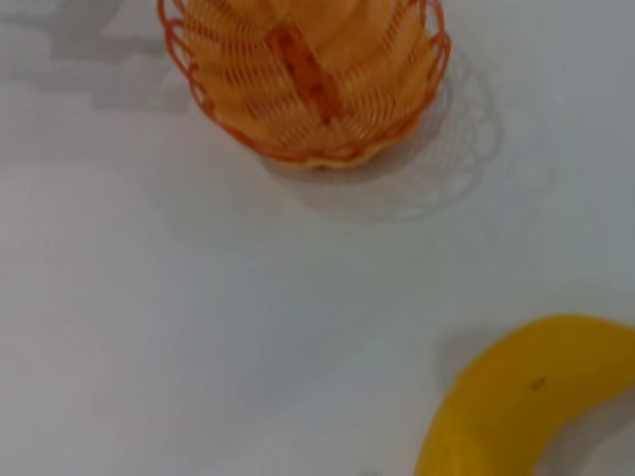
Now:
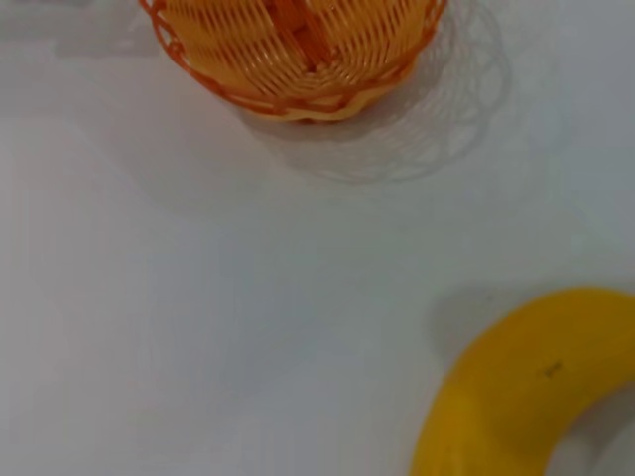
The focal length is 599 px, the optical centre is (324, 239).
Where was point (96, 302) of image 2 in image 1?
[130, 327]
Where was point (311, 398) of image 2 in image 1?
[327, 413]
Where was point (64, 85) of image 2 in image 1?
[101, 134]
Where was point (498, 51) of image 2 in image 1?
[491, 108]
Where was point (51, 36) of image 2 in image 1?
[88, 89]
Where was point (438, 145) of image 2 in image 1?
[439, 189]
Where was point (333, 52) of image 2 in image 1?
[346, 107]
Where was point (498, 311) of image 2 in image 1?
[495, 336]
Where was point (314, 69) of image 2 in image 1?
[328, 122]
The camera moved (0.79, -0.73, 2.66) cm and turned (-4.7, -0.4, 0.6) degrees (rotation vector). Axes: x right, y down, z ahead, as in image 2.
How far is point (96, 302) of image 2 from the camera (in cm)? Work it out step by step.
Match in image 1: (130, 327)
Lens distortion: small
Without the rotation = (130, 327) rotated by (4.7, 0.4, -0.6) degrees = (137, 279)
Shift in x = 137 - 96 = 41 px
Pixels from centre = 137 - 324 = -187 px
Depth = (focal length × move right - pixels from centre × move ahead) / shift = (599 × 0.79 - (-187) × 2.66) / 41 = (473.21 - (-497.42)) / 41 = 970.63 / 41 = 23.7 cm
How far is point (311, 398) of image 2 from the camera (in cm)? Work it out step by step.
Match in image 1: (327, 413)
Lens distortion: small
Without the rotation = (327, 413) rotated by (4.7, 0.4, -0.6) degrees = (333, 361)
Shift in y = 361 - 398 = -37 px
Pixels from centre = 361 - 239 = 122 px
Depth = (focal length × move down - pixels from centre × move ahead) / shift = (599 × (-0.73) - 122 × 2.66) / (-37) = (-437.27 - 324.52) / (-37) = -761.79 / (-37) = 20.6 cm
